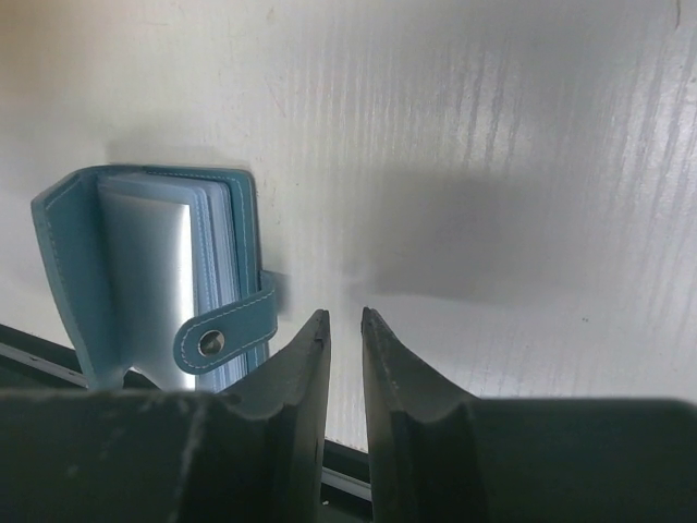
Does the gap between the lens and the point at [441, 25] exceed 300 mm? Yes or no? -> No.
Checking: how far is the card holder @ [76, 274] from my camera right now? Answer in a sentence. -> Judging by eye, the card holder @ [76, 274] is 170 mm from the camera.
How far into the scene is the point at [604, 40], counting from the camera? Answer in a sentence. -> The point at [604, 40] sits 107 mm from the camera.
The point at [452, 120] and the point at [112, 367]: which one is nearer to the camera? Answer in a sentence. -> Comparing how far the point at [452, 120] and the point at [112, 367] are from the camera, the nearer is the point at [452, 120].
